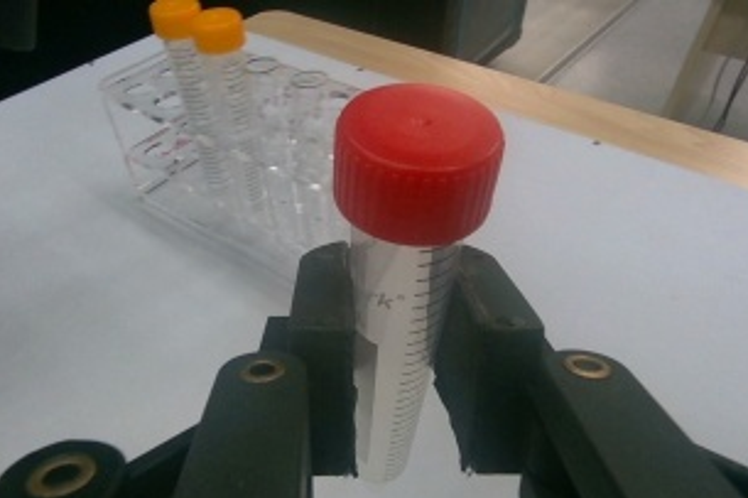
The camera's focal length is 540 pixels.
If a robot mixed up left and right and fetched what it thought was the right one of the red cap at 418,145 and the orange cap at 212,35 in this image, which would it bring, the red cap at 418,145 or the orange cap at 212,35?
Answer: the orange cap
To find the red cap at 418,145 in the image after spotting the orange cap at 212,35, should I look right or left?
Answer: right
